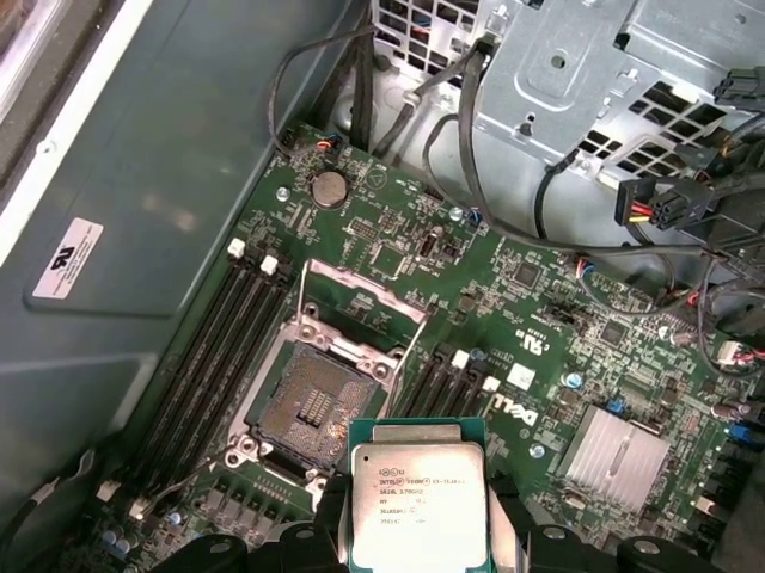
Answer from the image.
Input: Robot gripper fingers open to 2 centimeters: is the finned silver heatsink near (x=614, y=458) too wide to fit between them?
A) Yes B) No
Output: A) Yes
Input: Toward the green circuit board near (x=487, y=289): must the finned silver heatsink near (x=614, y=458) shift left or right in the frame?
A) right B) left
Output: B) left
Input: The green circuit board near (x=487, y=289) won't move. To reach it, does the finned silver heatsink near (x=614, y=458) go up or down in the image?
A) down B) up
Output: B) up
